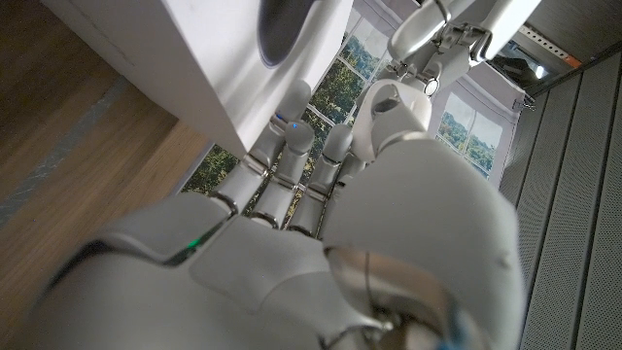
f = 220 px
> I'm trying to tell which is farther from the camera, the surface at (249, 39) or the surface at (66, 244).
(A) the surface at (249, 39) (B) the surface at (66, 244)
B
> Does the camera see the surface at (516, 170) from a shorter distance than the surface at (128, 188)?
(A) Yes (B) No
B
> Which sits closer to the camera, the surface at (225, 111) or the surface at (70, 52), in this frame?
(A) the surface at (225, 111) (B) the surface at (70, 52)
A
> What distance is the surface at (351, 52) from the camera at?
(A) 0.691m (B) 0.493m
A
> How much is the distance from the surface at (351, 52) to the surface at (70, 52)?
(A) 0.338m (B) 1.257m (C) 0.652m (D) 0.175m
C
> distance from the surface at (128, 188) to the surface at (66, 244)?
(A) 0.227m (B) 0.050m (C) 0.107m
C
